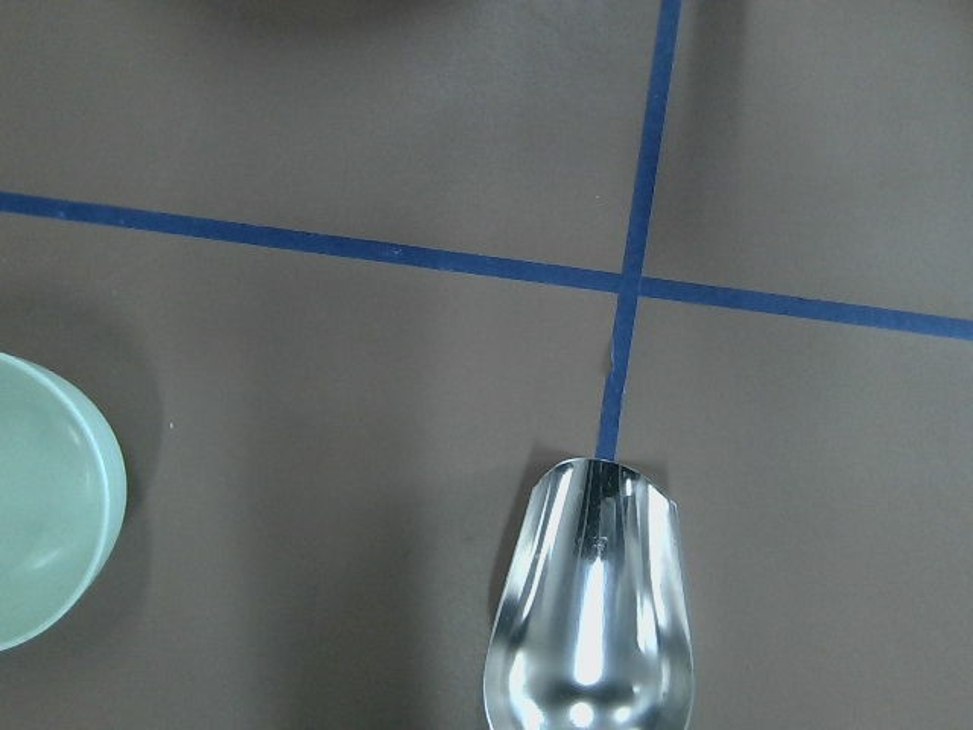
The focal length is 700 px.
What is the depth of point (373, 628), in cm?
36.0
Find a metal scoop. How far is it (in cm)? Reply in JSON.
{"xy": [598, 609], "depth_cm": 33.8}
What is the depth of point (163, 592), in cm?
36.1
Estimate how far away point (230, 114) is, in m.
0.352
